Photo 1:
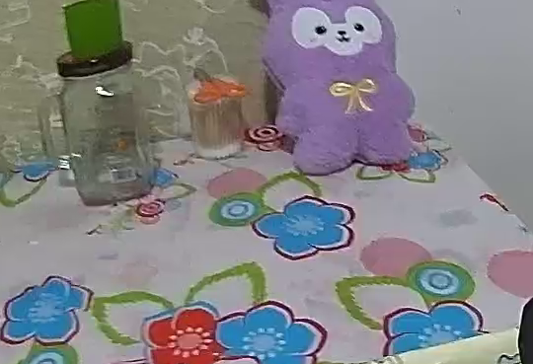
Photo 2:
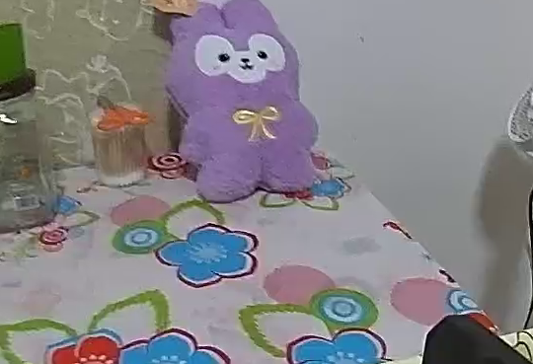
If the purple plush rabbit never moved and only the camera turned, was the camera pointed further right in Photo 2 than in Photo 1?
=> Yes.
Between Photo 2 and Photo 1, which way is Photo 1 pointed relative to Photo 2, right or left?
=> Left.
